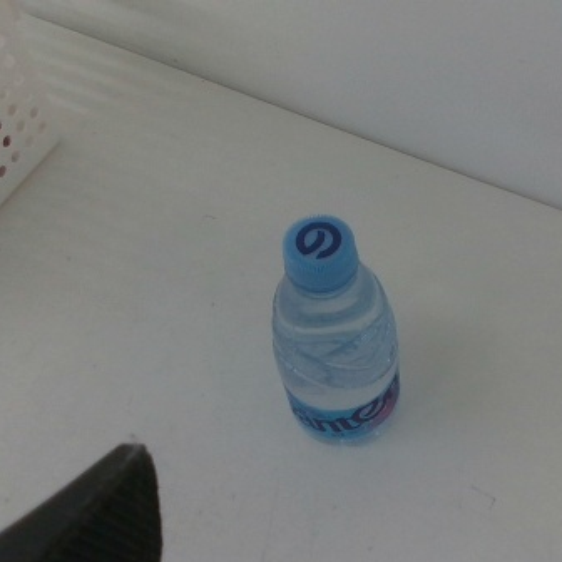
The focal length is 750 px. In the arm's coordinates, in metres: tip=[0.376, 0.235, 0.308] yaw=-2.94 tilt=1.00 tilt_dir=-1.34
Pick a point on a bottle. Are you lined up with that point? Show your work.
Bottle: pixel (333, 335)
Spot straight below the gripper: below the image
Error right in the image: about -0.022 m
Error up in the image: about 0.149 m
Image right, in the arm's axes = (cos(yaw), sin(yaw)) = (cos(-2.94), sin(-2.94)) = (-0.980, -0.200)
Image up, in the arm's axes = (-sin(yaw), cos(yaw)) = (0.200, -0.980)
Move = error right * image right + error up * image up = -0.022 * (-0.980, -0.200) + 0.149 * (0.200, -0.980) = (0.051, -0.142) m
New position = tip + move = (0.376, 0.235) + (0.051, -0.142) = (0.427, 0.093) m
Length of the move = sqrt(0.051^2 + (-0.142)^2) = 0.151 m
Lined up (within 0.02 m)? 0.151 >= 0.02, so no
